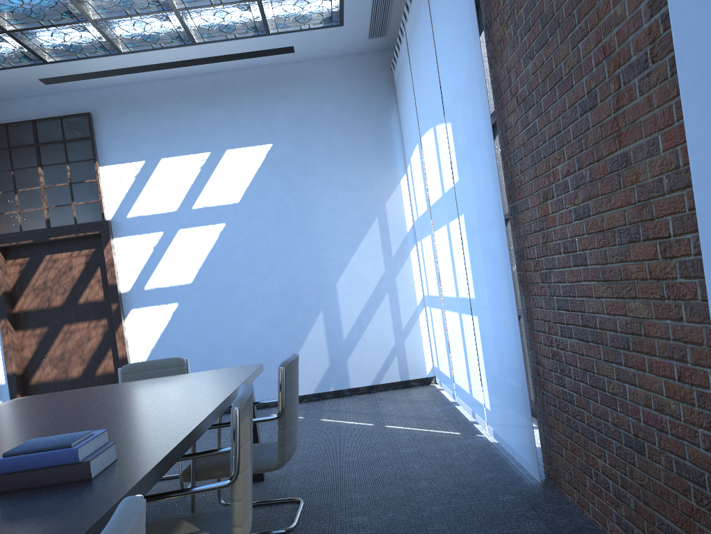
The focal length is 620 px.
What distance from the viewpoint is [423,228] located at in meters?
6.57

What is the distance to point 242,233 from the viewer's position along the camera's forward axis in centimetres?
725

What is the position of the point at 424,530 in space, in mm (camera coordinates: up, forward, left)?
(-1208, 3121, -350)

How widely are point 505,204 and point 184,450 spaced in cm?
393

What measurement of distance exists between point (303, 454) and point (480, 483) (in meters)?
1.71

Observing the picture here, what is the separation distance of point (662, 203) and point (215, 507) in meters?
3.19

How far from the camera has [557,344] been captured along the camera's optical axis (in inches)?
122

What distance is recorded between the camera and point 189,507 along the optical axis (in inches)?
157

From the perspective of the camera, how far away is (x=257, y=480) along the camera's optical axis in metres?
4.36

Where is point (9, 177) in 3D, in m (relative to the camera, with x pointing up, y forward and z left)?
(1.32, 7.14, 4.02)

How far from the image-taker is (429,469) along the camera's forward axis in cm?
409

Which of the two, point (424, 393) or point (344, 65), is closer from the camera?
point (424, 393)

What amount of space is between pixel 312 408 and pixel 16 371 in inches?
138

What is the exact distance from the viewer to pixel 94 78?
7690 millimetres

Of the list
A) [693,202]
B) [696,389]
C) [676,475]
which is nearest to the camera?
[693,202]

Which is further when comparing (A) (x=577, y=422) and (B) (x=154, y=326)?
(B) (x=154, y=326)

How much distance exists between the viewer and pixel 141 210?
7.23 metres

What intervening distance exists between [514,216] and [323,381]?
14.0ft

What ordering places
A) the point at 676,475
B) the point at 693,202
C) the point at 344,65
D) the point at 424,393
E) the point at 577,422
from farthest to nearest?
the point at 344,65, the point at 424,393, the point at 577,422, the point at 676,475, the point at 693,202

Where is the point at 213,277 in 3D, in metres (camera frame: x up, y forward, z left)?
(0.17, 7.25, 1.67)

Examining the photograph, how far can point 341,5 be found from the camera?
6.00m

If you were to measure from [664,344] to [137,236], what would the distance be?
6.36 m

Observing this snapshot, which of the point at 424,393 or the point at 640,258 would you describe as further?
the point at 424,393
